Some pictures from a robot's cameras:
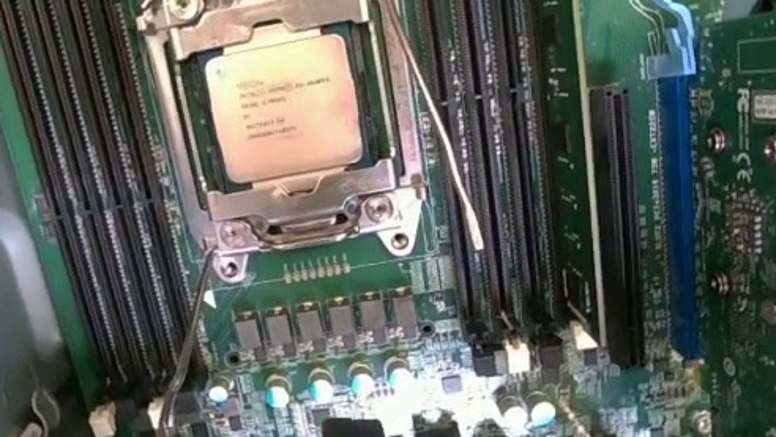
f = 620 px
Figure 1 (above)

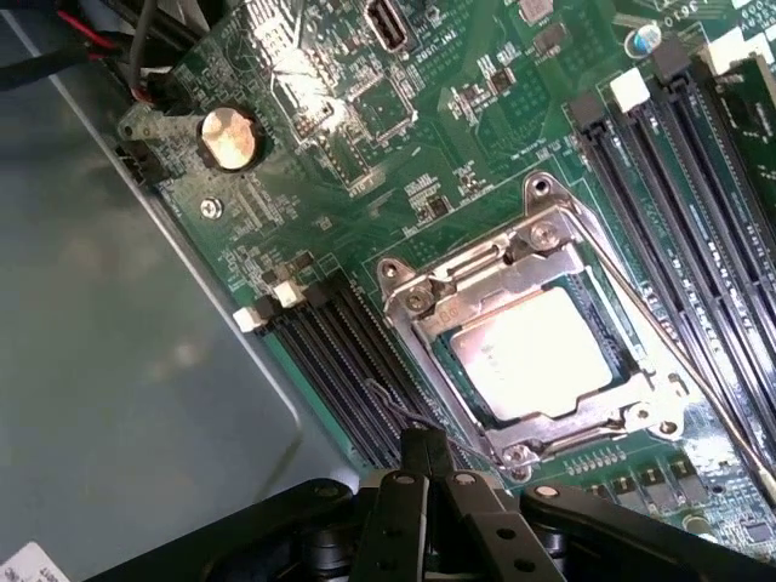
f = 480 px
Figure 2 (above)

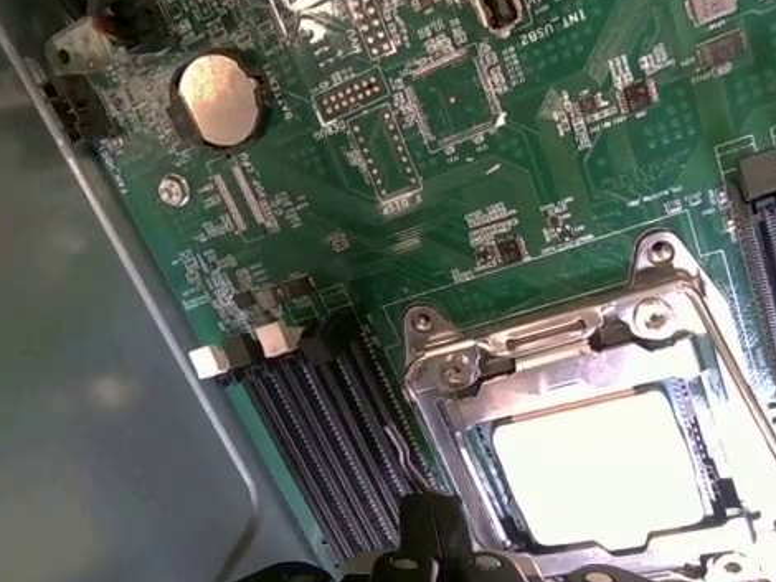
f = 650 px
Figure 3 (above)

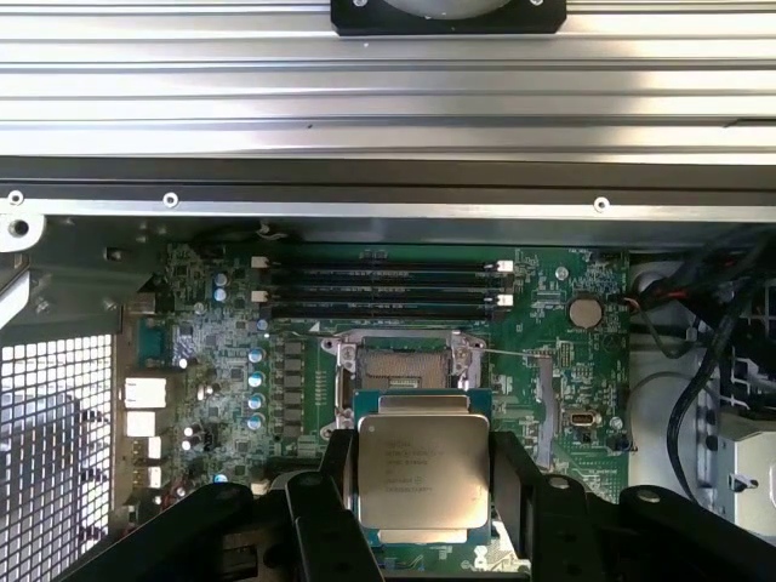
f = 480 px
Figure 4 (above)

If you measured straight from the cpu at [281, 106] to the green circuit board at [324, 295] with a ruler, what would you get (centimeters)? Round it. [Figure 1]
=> 6 centimetres
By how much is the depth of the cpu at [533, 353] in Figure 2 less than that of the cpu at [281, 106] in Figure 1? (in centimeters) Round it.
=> 3 centimetres
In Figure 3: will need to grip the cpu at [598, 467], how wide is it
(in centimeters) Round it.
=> 4 centimetres
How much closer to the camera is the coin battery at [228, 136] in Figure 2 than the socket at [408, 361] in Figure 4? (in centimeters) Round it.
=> 14 centimetres
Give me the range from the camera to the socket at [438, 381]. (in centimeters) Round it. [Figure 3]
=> 16 centimetres
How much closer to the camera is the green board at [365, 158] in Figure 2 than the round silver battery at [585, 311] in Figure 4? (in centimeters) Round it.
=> 14 centimetres
